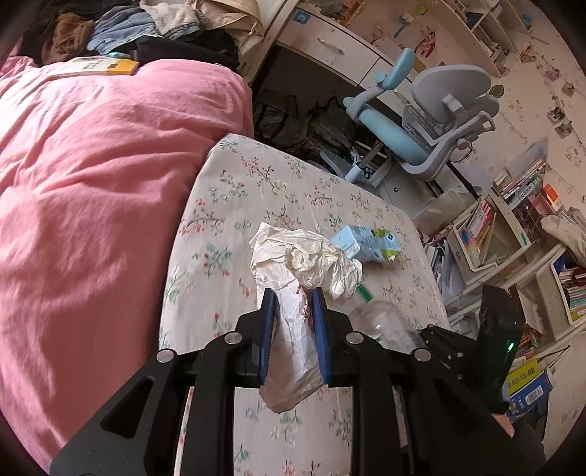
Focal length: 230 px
What's the range from the camera to the surface at (x=468, y=302)?
[A] 0.7 metres
[B] 1.1 metres
[A]
What's the range from the camera to the surface at (x=386, y=258)?
[A] 0.5 metres
[B] 0.3 metres
[B]
What's the range from the camera to the surface at (x=262, y=140)?
[A] 2.3 metres
[B] 1.2 metres
[B]
What's the range from the camera to the surface at (x=316, y=77)?
[A] 0.7 metres
[B] 4.3 metres
[C] 2.3 metres
[D] 1.2 metres
[D]
What's the range from the camera to the surface at (x=347, y=86)?
[A] 1.3 metres
[B] 0.9 metres
[A]
What's the range from the camera to the surface at (x=312, y=78)?
[A] 0.6 metres
[B] 1.2 metres
[B]
Depth to the surface at (x=187, y=283), please.
[A] 0.5 metres
[B] 0.1 metres
[C] 0.2 metres
[D] 0.3 metres
[C]
